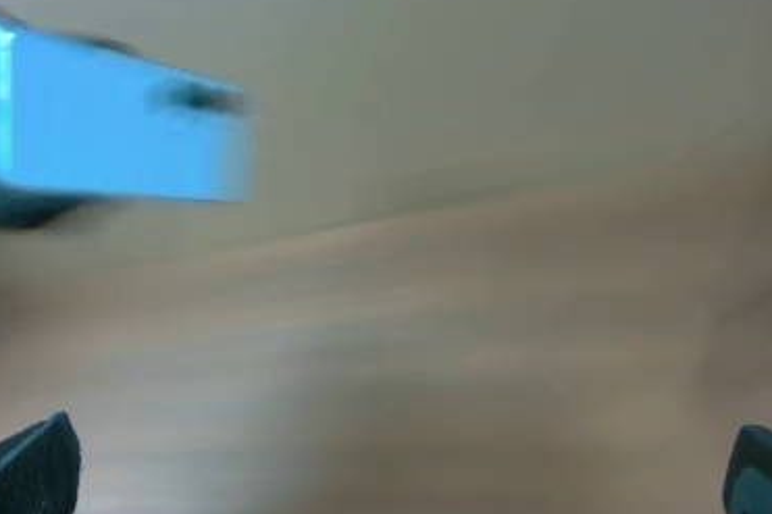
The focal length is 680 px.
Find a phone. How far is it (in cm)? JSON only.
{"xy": [73, 119], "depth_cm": 31.2}
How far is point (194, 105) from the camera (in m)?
0.356
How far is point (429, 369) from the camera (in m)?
0.455
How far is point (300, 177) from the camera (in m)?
0.760
